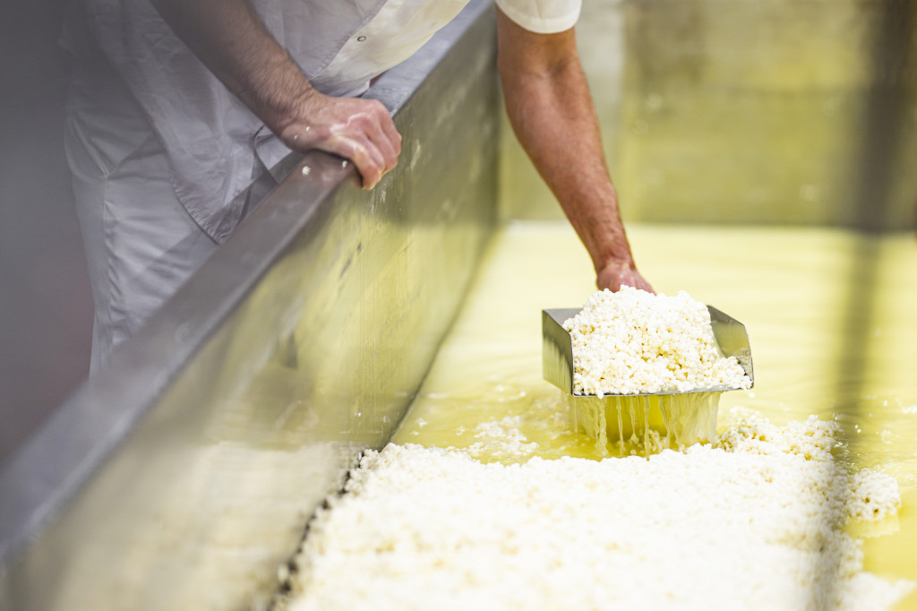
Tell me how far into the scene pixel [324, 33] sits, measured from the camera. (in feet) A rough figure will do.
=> 6ft
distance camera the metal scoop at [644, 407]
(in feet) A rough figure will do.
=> 6ft
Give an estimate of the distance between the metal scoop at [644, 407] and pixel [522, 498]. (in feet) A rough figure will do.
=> 1ft
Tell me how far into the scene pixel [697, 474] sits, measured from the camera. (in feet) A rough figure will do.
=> 5ft
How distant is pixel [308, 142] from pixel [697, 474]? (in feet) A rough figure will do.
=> 2ft
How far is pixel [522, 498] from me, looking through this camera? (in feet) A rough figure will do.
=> 5ft
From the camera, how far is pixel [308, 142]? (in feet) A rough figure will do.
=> 5ft
